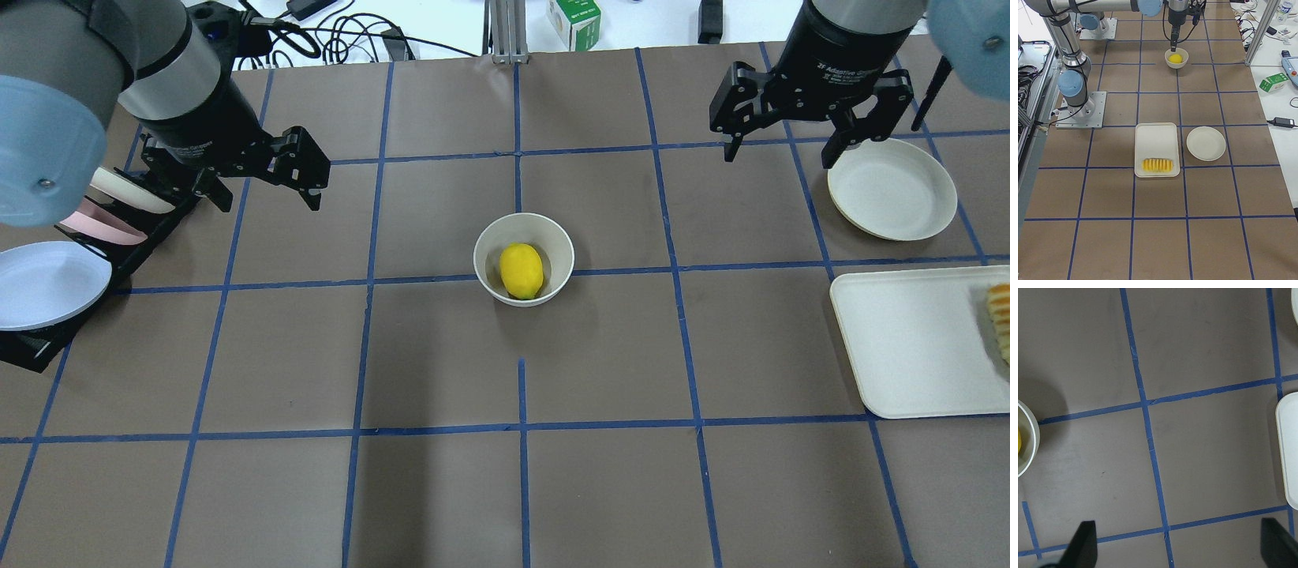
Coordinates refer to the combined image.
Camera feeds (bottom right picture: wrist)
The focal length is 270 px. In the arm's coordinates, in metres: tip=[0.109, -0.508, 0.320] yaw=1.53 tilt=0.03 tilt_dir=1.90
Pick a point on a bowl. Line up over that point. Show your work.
Bowl: pixel (1029, 440)
Where the gripper would land: (1159, 442)
Error right in the picture ≈ -0.226 m
Error up in the picture ≈ 0.012 m
Picture right, in the arm's axes = (cos(yaw), sin(yaw)) = (cos(1.53), sin(1.53)) = (0.041, 0.999)
Picture up, in the arm's axes = (-sin(yaw), cos(yaw)) = (-0.999, 0.041)
Move = error right · picture right + error up · picture up = -0.226 · (0.041, 0.999) + 0.012 · (-0.999, 0.041) = (-0.021, -0.225) m
New position = tip + move = (0.109, -0.508) + (-0.021, -0.225) = (0.088, -0.733) m
Distance to move = √((-0.021)² + (-0.225)²) = 0.226 m
Lined up to begin with (within 0.02 m)? 0.226 ≥ 0.02, so no
